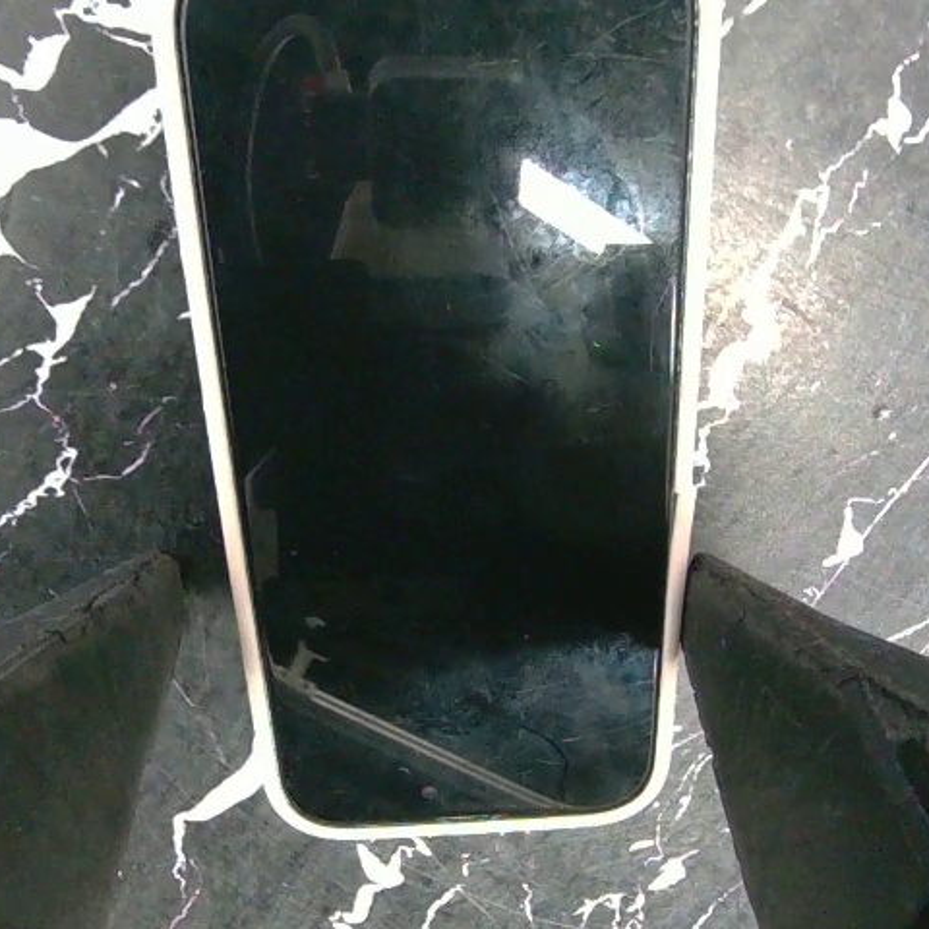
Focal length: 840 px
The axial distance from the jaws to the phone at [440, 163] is 0.027 meters.
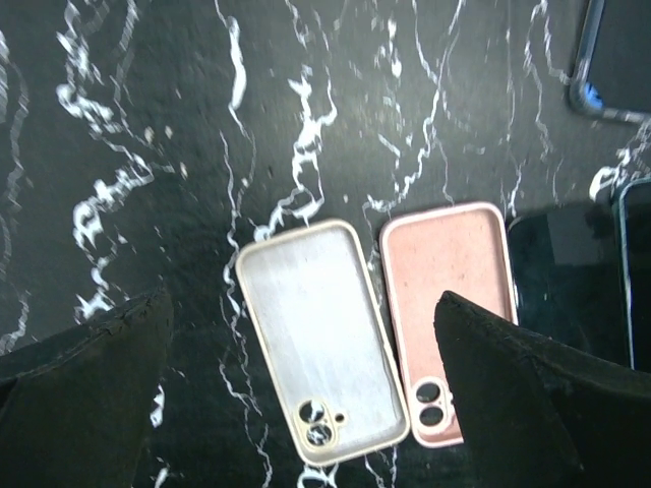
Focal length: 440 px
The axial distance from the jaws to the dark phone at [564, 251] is 0.092 meters.
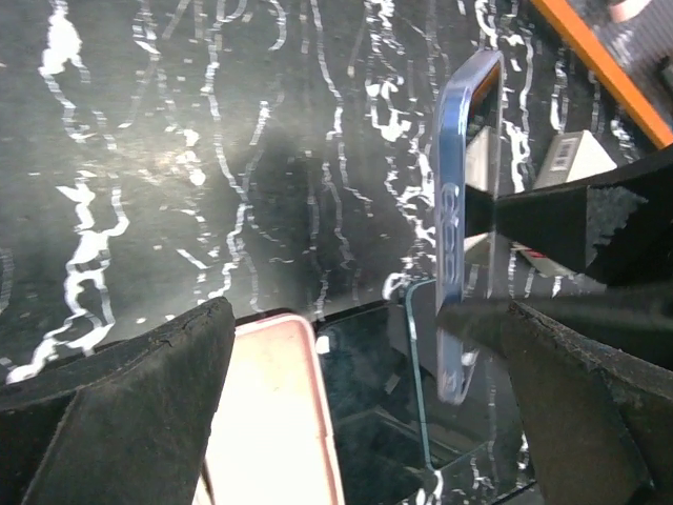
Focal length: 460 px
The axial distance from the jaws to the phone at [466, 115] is 0.042 meters.
